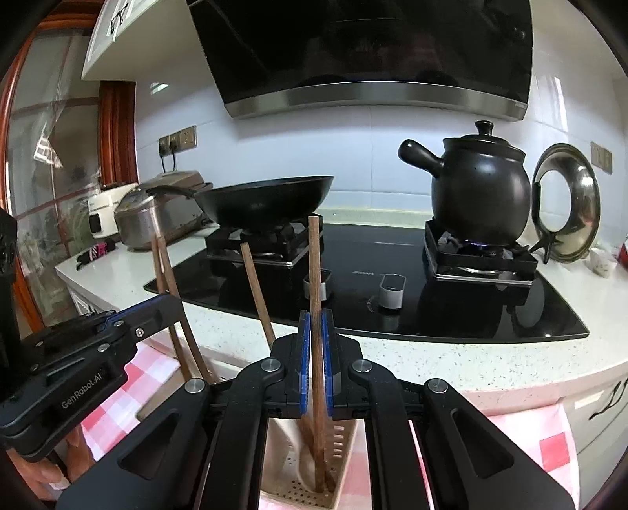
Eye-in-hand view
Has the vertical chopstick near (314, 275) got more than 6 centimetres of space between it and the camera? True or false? True
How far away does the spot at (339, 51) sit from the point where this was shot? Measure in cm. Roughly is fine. 43 centimetres
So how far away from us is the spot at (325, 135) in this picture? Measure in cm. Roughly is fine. 69 centimetres
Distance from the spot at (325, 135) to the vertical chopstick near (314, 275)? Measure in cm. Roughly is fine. 69 centimetres
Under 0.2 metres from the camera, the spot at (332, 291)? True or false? False
